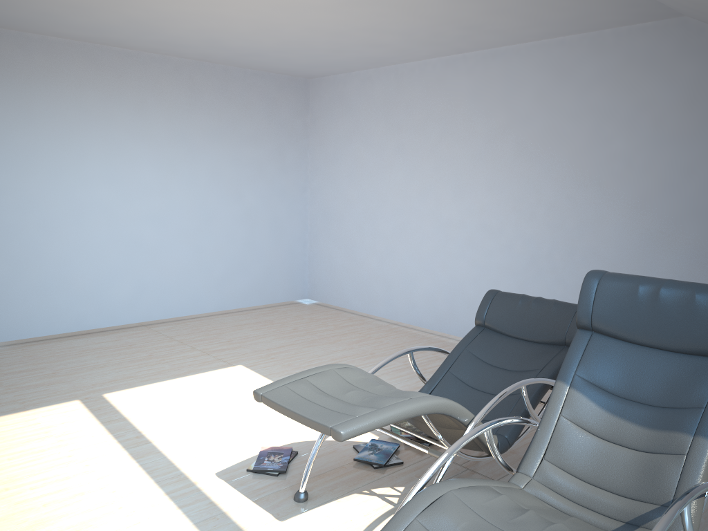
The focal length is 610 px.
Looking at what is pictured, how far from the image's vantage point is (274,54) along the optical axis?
6.41m

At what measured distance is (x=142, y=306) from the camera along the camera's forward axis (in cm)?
677

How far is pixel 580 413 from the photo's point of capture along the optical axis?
2.64 metres

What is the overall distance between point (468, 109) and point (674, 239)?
7.72ft

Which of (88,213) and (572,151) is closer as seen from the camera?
(572,151)

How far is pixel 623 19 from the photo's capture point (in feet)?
15.7

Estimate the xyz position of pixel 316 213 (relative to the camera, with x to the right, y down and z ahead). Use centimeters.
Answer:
(-50, -68, 806)

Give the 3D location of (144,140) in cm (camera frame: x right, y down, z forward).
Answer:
(-225, -134, 656)

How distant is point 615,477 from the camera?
2438 millimetres

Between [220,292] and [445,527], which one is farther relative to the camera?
[220,292]

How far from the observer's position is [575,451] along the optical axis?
101 inches

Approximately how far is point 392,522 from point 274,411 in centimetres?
241

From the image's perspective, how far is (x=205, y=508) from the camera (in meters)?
3.07

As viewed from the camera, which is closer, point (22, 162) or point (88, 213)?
point (22, 162)

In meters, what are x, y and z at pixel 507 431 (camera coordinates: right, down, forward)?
(0.79, 0.85, 3.15)

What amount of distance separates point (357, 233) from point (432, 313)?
1.46m

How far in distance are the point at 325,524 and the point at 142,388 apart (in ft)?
7.87

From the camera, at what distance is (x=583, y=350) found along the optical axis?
2801 millimetres

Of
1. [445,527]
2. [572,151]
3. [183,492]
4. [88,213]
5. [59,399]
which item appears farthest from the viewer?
[88,213]

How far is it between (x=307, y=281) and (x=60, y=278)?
3.16 metres

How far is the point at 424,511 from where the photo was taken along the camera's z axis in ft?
6.89

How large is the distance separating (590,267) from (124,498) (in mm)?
4083

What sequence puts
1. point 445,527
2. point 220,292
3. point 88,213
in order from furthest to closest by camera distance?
1. point 220,292
2. point 88,213
3. point 445,527
